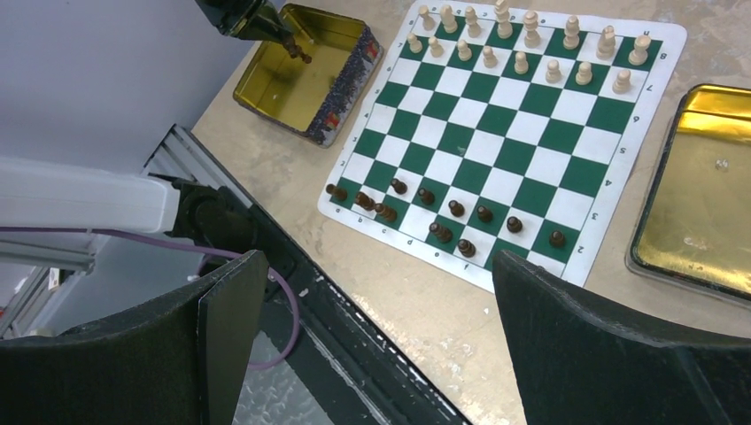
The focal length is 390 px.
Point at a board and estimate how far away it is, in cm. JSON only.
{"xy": [514, 143], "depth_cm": 43.7}
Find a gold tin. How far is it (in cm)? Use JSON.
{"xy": [689, 250], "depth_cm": 34.7}
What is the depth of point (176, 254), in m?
0.617
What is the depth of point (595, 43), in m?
0.429
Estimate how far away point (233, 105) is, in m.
0.648
